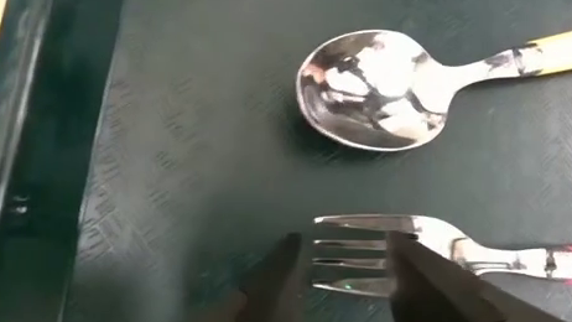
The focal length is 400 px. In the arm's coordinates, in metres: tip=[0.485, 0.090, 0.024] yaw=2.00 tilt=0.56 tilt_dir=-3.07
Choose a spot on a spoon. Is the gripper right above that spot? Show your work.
Spoon: at (375, 89)
Spot straight below the gripper: (332, 250)
Offset right in the image: about 0.010 m
Offset up in the image: about 0.045 m
Image right, in the arm's axes = (cos(yaw), sin(yaw)) = (cos(2.00), sin(2.00)) = (-0.416, 0.909)
Image up, in the arm's axes = (-sin(yaw), cos(yaw)) = (-0.909, -0.416)
Move = offset right * image right + offset up * image up = 0.010 * (-0.416, 0.909) + 0.045 * (-0.909, -0.416) = (-0.045, -0.010) m
New position = tip + move = (0.485, 0.090) + (-0.045, -0.010) = (0.440, 0.080) m
Length of the move = sqrt((-0.045)^2 + (-0.010)^2) = 0.046 m
Lined up (within 0.02 m)? 0.046 >= 0.02, so no
